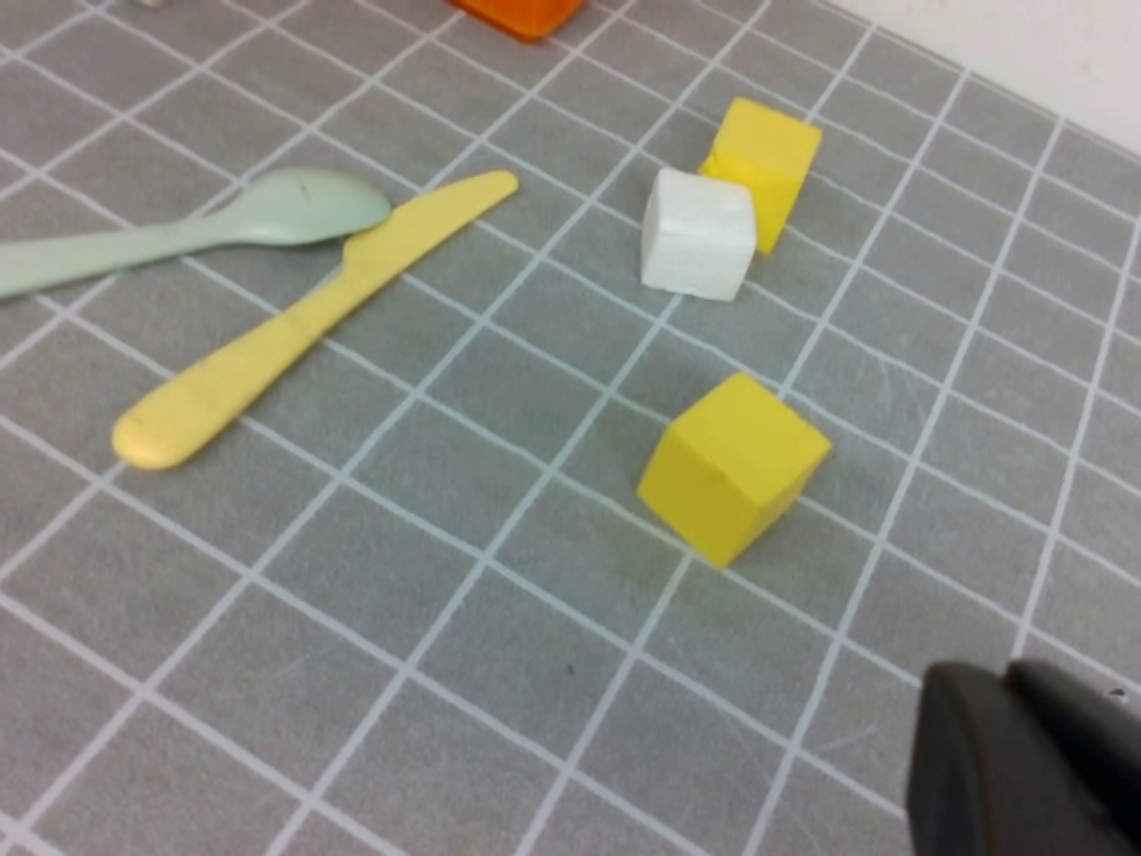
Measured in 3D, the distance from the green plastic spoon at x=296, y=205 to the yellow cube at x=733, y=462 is 16.9 cm.
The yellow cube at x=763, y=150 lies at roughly 38.8 cm from the camera.
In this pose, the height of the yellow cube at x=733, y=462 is 3.6 cm.
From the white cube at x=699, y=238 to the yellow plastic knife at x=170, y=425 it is 18.0 cm.
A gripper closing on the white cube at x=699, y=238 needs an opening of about 4.0 cm.
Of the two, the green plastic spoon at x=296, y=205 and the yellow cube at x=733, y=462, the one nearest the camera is the yellow cube.
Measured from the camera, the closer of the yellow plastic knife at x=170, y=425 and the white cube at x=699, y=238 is the yellow plastic knife.
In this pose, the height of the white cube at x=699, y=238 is 2.9 cm.
